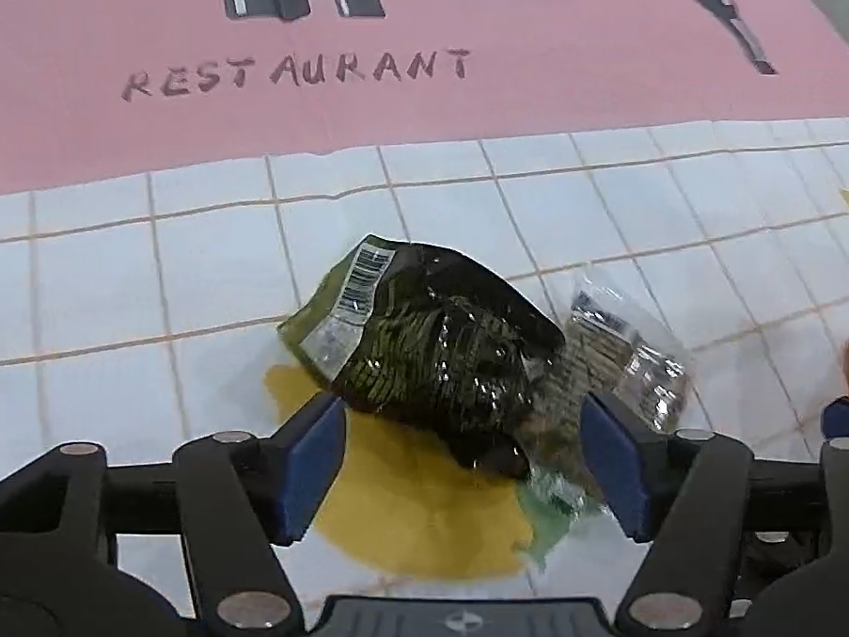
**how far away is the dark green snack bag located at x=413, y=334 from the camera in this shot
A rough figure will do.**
0.23 m

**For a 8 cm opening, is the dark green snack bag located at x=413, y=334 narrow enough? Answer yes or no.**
yes

